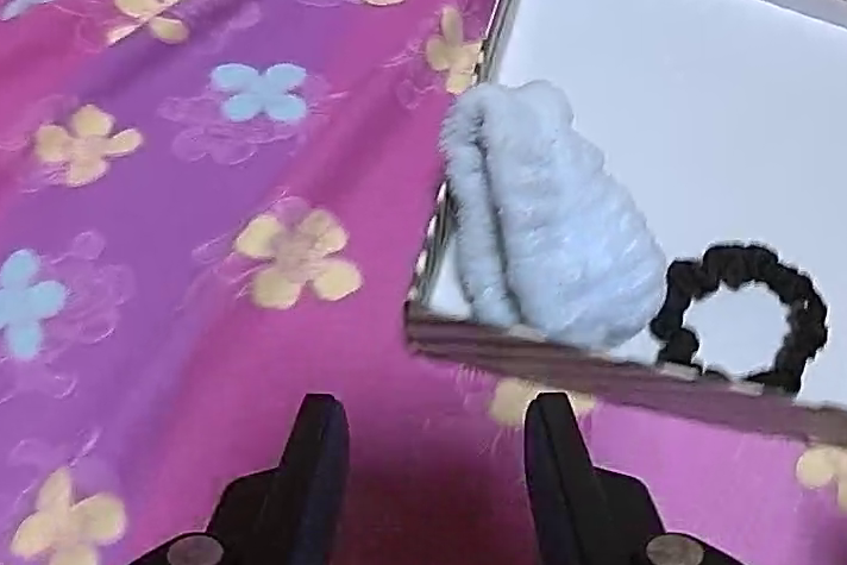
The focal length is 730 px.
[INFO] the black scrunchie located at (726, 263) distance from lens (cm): 23.6
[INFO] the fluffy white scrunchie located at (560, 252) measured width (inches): 2.1
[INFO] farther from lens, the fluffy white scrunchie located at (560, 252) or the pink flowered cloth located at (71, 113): pink flowered cloth
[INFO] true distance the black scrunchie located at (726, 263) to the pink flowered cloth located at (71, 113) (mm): 256
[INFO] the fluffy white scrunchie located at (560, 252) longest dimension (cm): 8.0
